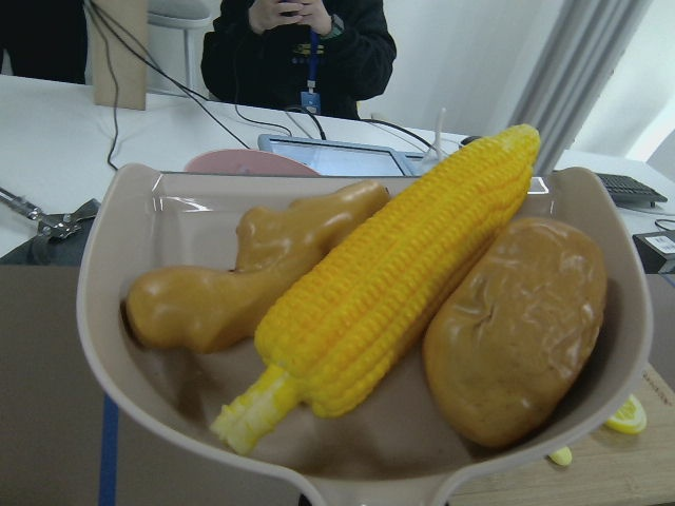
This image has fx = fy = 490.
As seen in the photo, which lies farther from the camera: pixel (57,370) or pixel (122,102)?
pixel (122,102)

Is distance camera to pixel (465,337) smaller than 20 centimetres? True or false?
true

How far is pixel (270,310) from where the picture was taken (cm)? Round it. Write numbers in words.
sixteen centimetres

